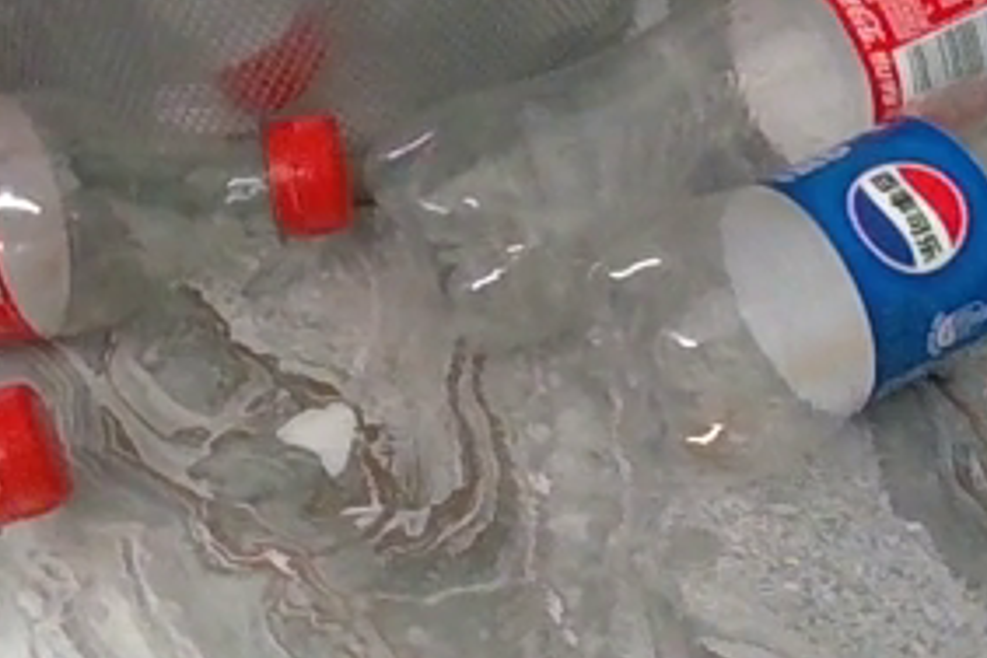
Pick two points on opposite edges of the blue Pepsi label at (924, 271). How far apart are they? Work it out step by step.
Physical size ≈ 5.1 cm
Edges: (860, 140), (962, 347)
Apparent size = √((962 - 860)² + (347 - 140)²) = 231 px
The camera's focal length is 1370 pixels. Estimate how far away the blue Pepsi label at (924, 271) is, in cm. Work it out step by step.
Distance = focal length · physical size / apparent size = 1370 · 5.1 / 231 = 30.2 cm
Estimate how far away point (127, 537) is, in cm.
32.7
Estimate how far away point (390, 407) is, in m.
0.345
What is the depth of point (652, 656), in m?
0.299
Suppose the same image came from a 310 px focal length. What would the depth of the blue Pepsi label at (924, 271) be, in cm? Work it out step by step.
Distance = focal length · physical size / apparent size = 310 · 5.1 / 231 = 6.8 cm
